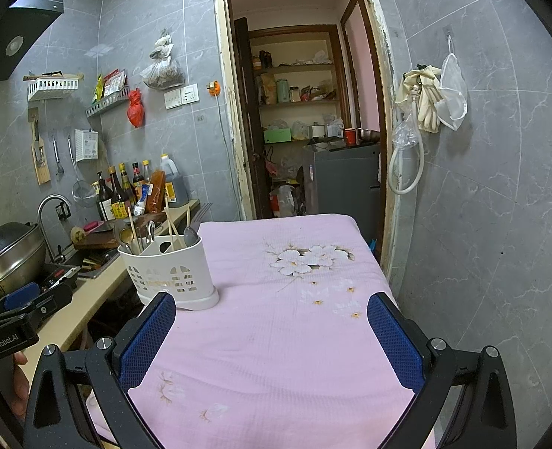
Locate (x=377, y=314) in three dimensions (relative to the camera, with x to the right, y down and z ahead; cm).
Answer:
(5.0, 4.3, 9.8)

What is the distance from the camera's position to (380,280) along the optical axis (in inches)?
16.09

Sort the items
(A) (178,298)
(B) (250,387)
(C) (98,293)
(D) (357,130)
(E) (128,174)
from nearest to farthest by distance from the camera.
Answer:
(B) (250,387), (A) (178,298), (C) (98,293), (E) (128,174), (D) (357,130)

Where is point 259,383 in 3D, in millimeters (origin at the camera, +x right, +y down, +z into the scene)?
(-19, 202, 241)

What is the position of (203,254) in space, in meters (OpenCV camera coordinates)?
(-0.122, 0.051, 0.374)

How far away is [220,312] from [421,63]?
112.5 centimetres

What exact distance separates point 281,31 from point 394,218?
6.526ft

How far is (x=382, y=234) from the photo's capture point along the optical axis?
1.16 metres

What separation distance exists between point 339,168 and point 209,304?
3.795ft

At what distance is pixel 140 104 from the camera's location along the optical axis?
83.9cm

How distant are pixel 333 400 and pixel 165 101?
1.17 metres

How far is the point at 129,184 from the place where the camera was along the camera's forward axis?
956 mm

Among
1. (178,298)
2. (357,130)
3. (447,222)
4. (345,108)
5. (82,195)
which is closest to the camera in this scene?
(178,298)

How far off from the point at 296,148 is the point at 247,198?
4.170ft

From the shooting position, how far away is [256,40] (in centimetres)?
171.7

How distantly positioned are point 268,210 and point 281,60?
152.4 centimetres

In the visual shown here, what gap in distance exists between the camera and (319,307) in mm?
365

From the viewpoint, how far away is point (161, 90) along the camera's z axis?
845mm

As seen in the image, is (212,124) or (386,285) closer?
(386,285)

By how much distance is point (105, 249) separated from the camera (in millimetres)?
651

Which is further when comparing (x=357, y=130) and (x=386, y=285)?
(x=357, y=130)

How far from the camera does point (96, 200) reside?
87.4 centimetres
